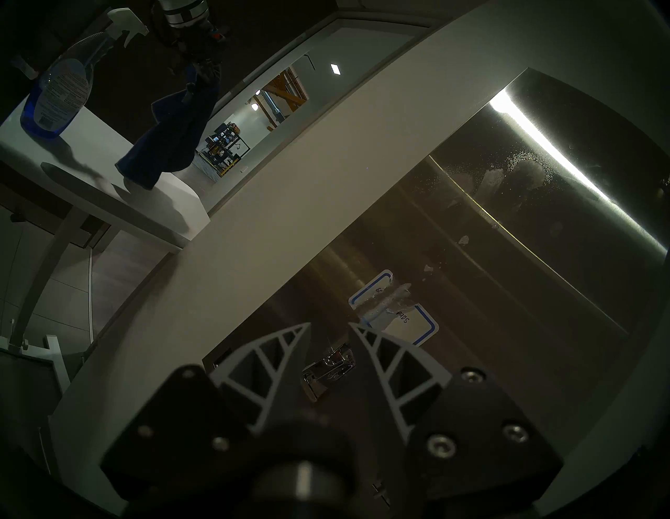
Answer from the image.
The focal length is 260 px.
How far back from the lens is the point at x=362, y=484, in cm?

21 cm.

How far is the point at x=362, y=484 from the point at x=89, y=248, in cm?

216 cm.

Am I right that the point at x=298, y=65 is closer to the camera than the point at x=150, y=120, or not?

No.

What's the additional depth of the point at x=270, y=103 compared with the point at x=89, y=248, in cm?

232 cm.

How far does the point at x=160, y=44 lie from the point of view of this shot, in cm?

105 cm.

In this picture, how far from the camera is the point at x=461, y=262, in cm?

26 cm.

